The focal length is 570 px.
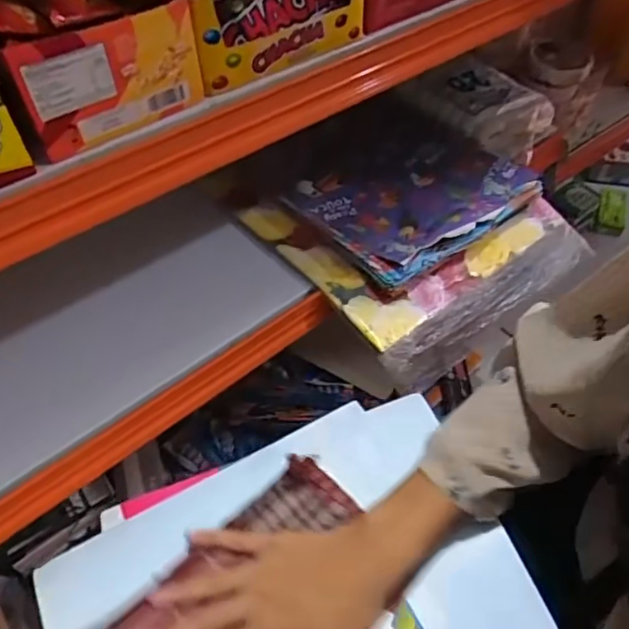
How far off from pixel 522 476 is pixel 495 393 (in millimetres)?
66

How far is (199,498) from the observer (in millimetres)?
490

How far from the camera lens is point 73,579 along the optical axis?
0.44m

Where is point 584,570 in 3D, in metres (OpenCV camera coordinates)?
(0.205, 0.194, 0.422)

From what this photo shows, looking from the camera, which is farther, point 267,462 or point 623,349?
point 267,462

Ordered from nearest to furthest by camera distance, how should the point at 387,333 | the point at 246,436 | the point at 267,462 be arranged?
the point at 267,462 < the point at 387,333 < the point at 246,436

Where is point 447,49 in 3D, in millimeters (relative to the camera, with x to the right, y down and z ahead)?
(116, -230, 494)

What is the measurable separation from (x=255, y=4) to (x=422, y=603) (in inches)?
17.29

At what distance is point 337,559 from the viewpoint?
39.8cm

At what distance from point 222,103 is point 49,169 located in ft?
0.40

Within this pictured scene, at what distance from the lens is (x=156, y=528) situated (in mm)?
473

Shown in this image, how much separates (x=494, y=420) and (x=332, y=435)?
0.15 meters

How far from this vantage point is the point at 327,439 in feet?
1.66

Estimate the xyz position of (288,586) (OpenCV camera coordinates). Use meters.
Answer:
(-0.018, 0.190, 0.396)

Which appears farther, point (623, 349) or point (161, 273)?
point (161, 273)

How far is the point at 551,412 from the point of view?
1.267ft

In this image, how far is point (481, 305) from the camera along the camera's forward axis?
62.0cm

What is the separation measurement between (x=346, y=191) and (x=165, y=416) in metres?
0.33

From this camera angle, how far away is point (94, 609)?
43.0cm

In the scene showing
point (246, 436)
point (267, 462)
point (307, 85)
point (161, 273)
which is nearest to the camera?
point (307, 85)

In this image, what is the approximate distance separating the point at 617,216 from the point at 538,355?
40.78 inches

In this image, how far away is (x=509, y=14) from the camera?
52.5 cm
